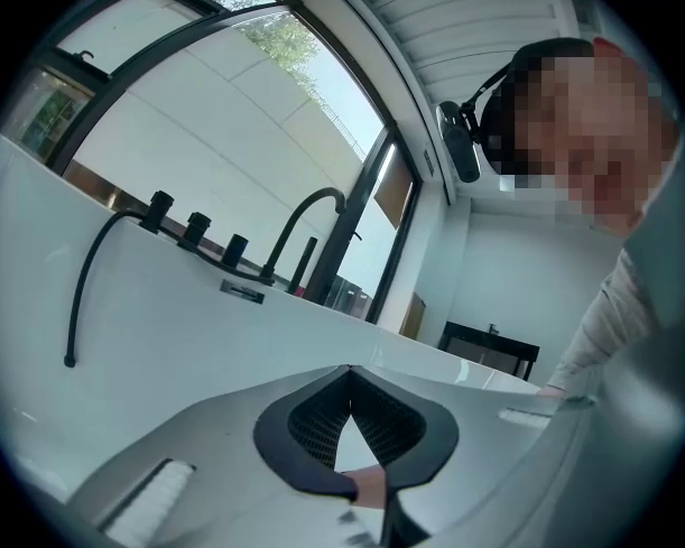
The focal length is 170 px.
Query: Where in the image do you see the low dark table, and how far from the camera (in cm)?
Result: (491, 336), 145 cm
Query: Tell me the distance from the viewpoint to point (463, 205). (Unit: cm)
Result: 218 cm
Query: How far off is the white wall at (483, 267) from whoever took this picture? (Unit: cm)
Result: 183 cm
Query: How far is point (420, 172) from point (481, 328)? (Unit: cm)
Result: 222 cm
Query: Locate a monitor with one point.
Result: Not in view
